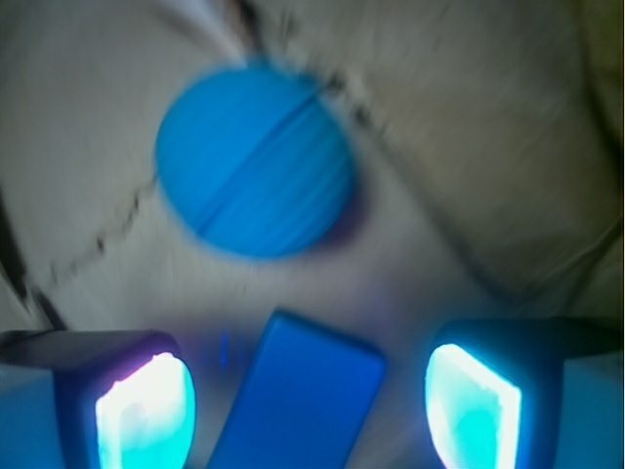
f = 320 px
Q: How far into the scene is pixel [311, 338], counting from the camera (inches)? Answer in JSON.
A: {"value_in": 3.0}
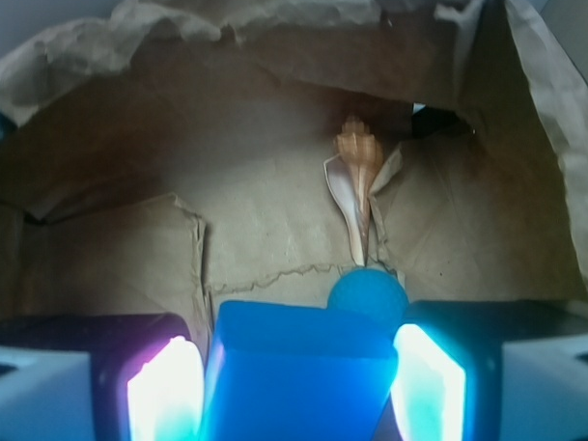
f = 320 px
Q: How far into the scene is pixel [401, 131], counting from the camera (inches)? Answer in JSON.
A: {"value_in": 7.8}
